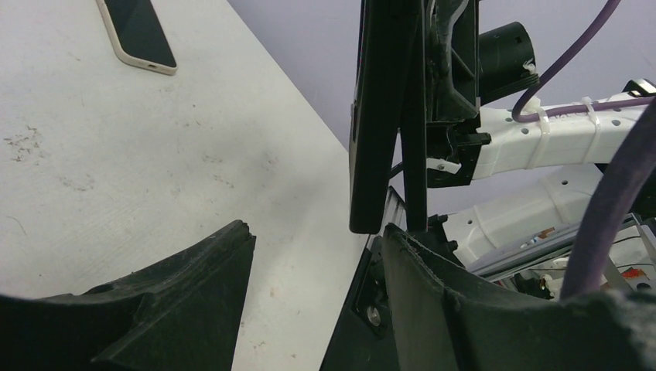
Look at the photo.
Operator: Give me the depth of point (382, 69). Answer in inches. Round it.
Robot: 4
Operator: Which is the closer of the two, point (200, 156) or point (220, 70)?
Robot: point (200, 156)
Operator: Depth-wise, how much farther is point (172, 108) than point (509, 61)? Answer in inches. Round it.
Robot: 6
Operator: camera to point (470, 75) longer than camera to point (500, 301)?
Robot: Yes
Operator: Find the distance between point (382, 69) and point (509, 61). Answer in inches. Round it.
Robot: 9
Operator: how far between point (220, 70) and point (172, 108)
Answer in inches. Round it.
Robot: 6
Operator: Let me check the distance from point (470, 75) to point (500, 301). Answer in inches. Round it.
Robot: 6
